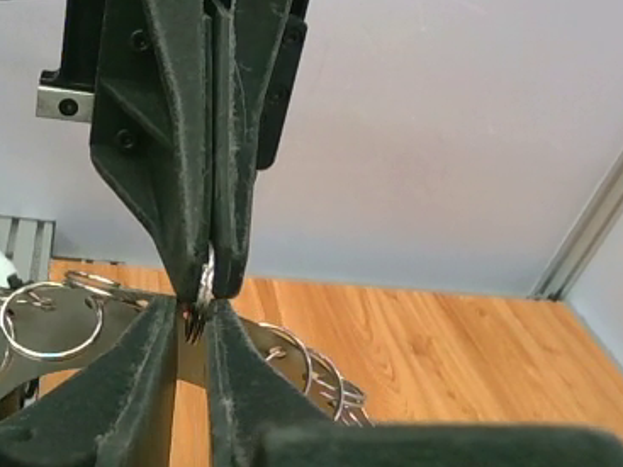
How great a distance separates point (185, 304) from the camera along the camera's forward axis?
0.469ft

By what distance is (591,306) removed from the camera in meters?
0.987

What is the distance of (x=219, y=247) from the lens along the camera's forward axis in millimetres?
145

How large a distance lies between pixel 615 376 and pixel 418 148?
0.378m

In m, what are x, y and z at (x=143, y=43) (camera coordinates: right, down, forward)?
(-0.047, -0.053, 0.178)

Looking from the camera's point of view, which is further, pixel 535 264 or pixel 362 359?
pixel 535 264

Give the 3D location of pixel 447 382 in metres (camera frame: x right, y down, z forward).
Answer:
(0.149, 0.167, 0.768)

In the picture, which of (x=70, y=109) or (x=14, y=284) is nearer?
(x=70, y=109)

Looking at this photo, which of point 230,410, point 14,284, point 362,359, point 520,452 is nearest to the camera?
point 520,452

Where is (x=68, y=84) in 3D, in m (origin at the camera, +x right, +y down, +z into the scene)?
(-0.075, -0.046, 0.196)

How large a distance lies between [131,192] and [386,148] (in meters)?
0.674

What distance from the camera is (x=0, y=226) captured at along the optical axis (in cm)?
73.4

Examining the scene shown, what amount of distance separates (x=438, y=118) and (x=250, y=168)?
2.301 feet

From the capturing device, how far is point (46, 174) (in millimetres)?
734

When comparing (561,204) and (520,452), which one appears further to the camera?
(561,204)

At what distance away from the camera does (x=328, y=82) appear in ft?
2.493

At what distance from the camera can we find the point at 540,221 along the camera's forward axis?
0.967 metres

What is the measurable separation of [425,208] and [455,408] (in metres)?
0.276

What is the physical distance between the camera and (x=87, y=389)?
88 millimetres

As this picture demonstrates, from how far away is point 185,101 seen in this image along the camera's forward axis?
0.150 meters

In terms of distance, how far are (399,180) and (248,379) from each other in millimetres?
784

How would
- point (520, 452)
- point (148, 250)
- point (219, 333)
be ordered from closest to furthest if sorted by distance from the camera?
point (520, 452)
point (219, 333)
point (148, 250)

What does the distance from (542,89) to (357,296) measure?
1.102 feet
